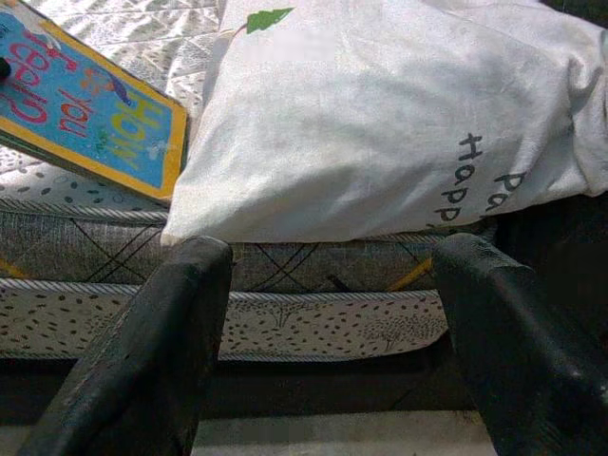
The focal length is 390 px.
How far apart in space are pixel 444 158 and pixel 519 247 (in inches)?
6.42

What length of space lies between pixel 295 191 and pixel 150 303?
208 mm

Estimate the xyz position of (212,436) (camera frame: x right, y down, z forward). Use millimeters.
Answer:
(-143, 326, 596)

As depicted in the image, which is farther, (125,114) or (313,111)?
(125,114)

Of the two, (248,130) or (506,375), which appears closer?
(506,375)

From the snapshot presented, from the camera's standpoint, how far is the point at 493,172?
286mm

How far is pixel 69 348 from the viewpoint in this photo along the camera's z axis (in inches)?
16.36

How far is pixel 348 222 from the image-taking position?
0.30 meters

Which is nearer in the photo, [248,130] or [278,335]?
[248,130]

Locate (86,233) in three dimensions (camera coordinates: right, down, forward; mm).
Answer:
(-182, 7, 322)

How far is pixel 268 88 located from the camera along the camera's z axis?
281 millimetres

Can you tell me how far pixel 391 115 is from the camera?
0.27 m

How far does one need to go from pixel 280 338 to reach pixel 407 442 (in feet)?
1.21

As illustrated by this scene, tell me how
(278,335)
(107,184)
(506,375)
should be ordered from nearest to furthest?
(506,375)
(107,184)
(278,335)

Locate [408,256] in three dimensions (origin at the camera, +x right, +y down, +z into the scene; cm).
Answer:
(10.0, 3.1, 37.2)

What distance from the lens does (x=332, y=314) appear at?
41.2 cm

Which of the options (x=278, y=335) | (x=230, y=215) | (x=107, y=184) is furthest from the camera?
(x=278, y=335)

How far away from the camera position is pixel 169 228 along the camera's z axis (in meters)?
0.27

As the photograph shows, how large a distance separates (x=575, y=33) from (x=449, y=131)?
11.4 centimetres

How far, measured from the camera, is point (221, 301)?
0.305 feet

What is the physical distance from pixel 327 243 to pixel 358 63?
150mm

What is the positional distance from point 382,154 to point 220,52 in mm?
199

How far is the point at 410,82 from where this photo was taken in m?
0.27
